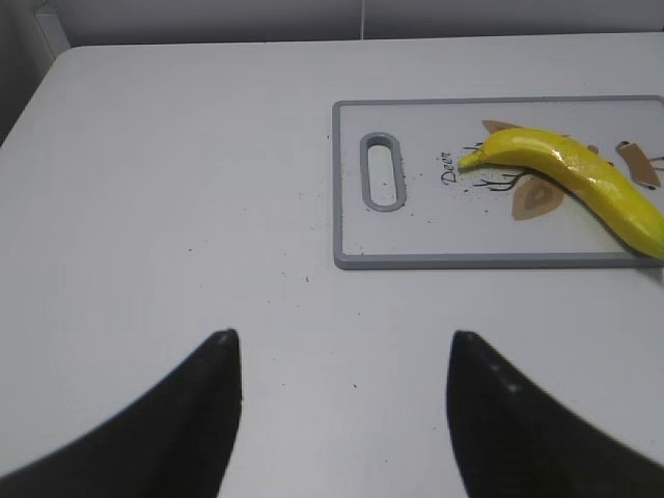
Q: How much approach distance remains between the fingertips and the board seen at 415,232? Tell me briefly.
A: 12 inches or so.
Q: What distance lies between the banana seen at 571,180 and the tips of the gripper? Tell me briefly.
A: Estimated at 16 inches.
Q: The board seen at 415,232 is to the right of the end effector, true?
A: yes
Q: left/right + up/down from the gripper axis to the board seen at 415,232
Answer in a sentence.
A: It's 3 inches right and 3 inches down.
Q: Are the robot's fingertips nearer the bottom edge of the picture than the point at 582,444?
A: No.
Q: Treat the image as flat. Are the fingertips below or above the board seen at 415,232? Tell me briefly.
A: The fingertips appear below the board seen at 415,232 in the image.
